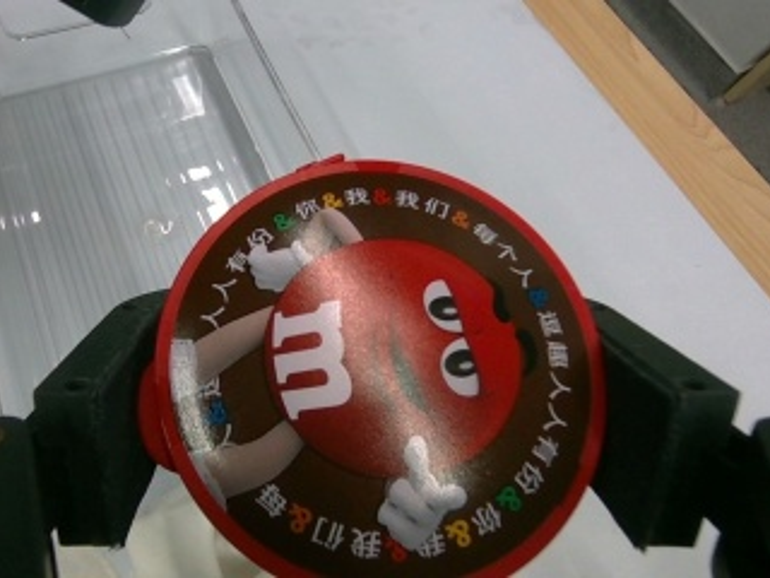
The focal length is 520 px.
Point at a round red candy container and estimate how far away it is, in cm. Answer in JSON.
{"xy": [381, 372], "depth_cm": 7.9}
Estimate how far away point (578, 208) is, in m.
0.336
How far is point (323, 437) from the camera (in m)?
0.076
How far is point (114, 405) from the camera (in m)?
0.070
